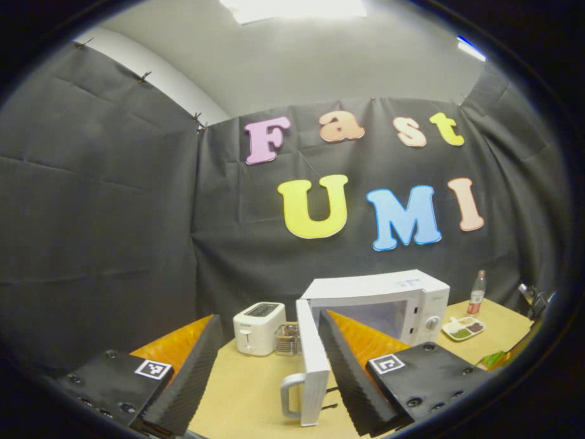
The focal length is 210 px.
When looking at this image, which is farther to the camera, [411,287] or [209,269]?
[209,269]

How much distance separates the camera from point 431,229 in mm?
857

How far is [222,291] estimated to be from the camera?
3.208ft

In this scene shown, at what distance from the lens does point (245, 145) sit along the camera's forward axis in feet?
3.94

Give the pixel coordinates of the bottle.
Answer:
(476, 292)

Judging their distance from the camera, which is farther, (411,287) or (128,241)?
(128,241)

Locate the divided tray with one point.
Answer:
[463,328]

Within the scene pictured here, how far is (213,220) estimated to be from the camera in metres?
1.07

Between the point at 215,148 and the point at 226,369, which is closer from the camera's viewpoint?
the point at 226,369

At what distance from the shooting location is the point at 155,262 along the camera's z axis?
746mm

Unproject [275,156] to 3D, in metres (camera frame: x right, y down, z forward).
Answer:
(-0.093, -0.419, 1.136)

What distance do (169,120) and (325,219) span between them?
1.16 metres

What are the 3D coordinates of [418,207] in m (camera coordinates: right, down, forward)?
(0.648, -0.072, 0.896)

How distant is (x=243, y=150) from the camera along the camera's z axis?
3.917ft

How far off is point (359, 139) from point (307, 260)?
0.81 m

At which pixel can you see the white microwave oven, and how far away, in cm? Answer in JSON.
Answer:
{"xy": [391, 300], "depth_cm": 46.9}

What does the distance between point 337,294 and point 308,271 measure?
0.39 metres

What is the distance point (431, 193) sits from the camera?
0.89m

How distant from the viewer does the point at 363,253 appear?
2.999 feet

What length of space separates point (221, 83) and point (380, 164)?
249.0 cm
